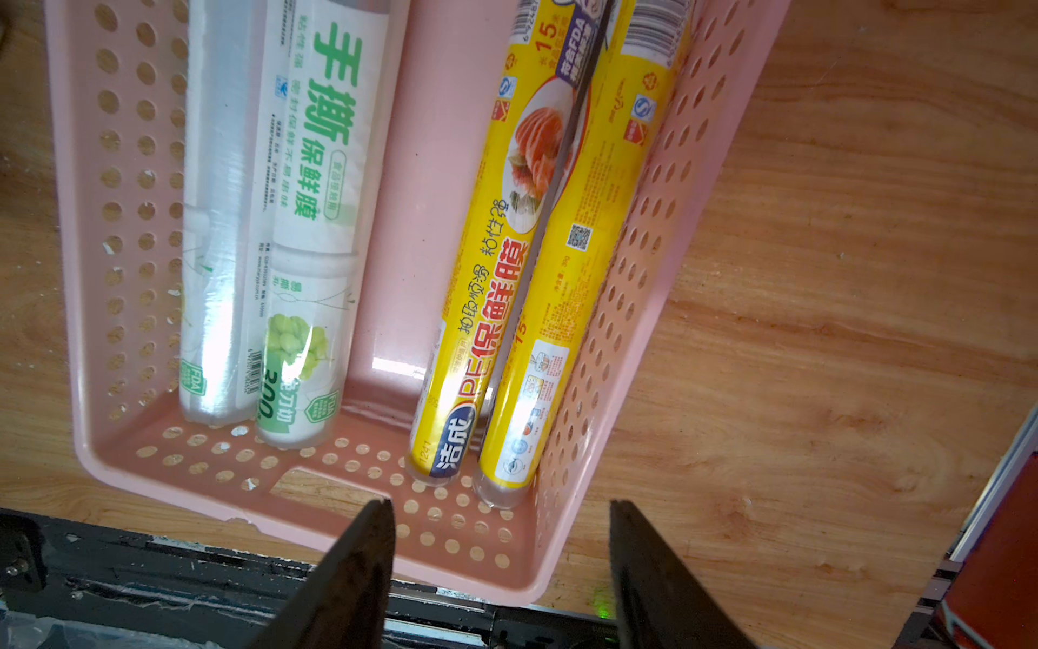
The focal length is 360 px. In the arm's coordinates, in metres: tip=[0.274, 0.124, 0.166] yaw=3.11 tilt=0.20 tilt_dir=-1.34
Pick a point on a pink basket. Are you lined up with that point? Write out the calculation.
Pink basket: pixel (117, 44)
Going straight down, the gripper lands at: (523, 356)
Gap right in the picture ≈ -0.173 m
Gap up in the picture ≈ 0.137 m
Picture right, in the arm's axes = (cos(yaw), sin(yaw)) = (cos(3.11), sin(3.11)) = (-1.000, 0.032)
Picture up, in the arm's axes = (-sin(yaw), cos(yaw)) = (-0.032, -1.000)
Move = gap right × picture right + gap up × picture up = -0.173 × (-1.000, 0.032) + 0.137 × (-0.032, -1.000) = (0.169, -0.143) m
Target = tip + move = (0.274, 0.124) + (0.169, -0.143) = (0.443, -0.019) m
Length of the move = √(0.169² + (-0.143)²) = 0.221 m
Lined up (within 0.02 m)? 0.221 ≥ 0.02, so no
